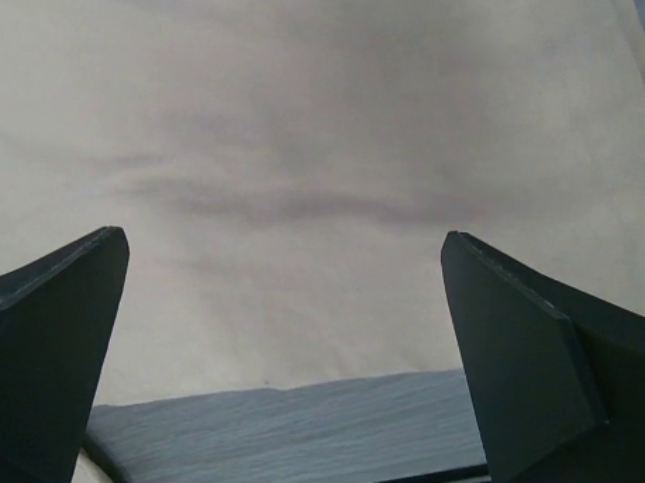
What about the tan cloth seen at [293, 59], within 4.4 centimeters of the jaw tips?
No
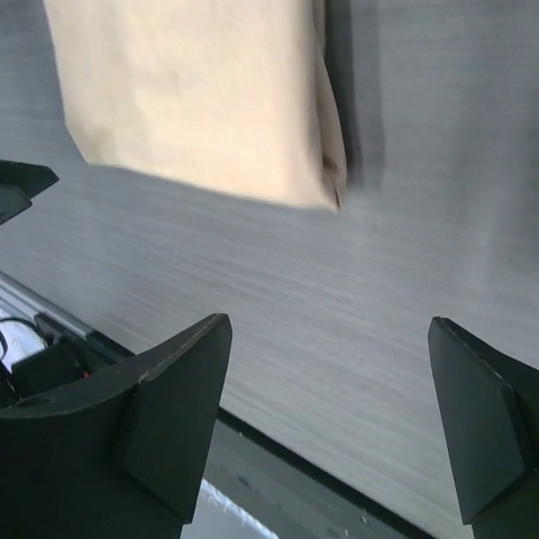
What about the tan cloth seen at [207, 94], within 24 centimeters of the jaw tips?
Yes
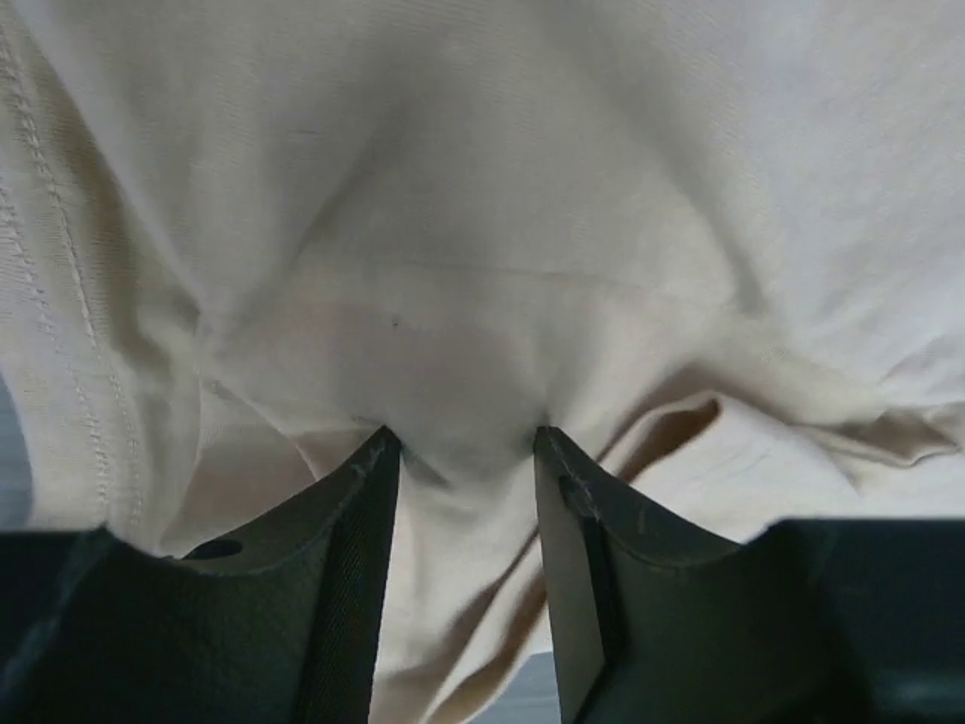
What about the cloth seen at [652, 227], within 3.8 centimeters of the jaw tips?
No
